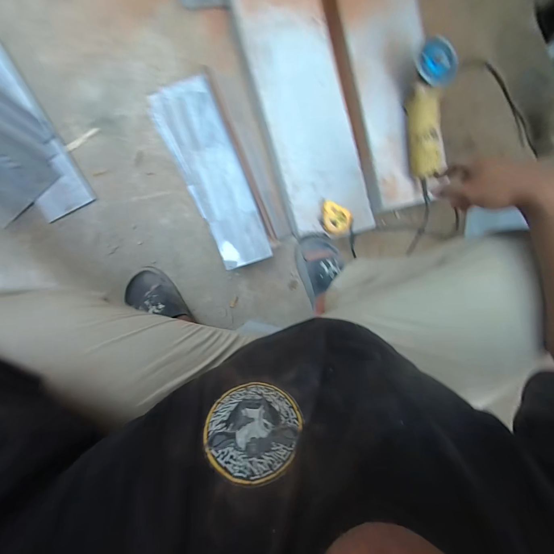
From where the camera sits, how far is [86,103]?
2.102ft

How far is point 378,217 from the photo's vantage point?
771 millimetres

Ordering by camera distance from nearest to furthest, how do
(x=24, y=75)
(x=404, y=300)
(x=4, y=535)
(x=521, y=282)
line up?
(x=4, y=535) → (x=521, y=282) → (x=404, y=300) → (x=24, y=75)

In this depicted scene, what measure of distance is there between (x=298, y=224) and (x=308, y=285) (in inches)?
6.51

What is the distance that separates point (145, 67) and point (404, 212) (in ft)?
2.511

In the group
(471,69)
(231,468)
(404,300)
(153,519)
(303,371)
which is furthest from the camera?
(471,69)

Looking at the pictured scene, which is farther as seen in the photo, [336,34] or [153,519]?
[336,34]

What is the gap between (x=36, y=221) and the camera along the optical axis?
0.630m

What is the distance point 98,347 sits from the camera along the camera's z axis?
296 mm

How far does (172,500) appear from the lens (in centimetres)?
17.4

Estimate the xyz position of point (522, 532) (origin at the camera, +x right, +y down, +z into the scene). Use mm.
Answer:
(151, 157, 167)

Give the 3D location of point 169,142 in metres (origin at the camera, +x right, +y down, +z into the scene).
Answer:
(-0.258, -0.324, 0.652)

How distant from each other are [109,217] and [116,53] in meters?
0.389

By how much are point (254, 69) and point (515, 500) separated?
0.804 meters

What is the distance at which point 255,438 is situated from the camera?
0.216 meters

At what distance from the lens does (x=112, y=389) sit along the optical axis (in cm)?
28.2

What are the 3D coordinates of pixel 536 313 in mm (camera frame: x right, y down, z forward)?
(323, 46, 338)

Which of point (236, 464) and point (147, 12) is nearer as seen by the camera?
point (236, 464)

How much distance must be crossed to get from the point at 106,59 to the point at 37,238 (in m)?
0.453

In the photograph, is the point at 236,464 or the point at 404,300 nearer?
the point at 236,464

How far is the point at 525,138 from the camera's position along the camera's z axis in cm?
83.0

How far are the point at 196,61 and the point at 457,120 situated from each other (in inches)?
29.65

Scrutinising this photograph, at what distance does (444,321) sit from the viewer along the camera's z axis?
0.395 metres
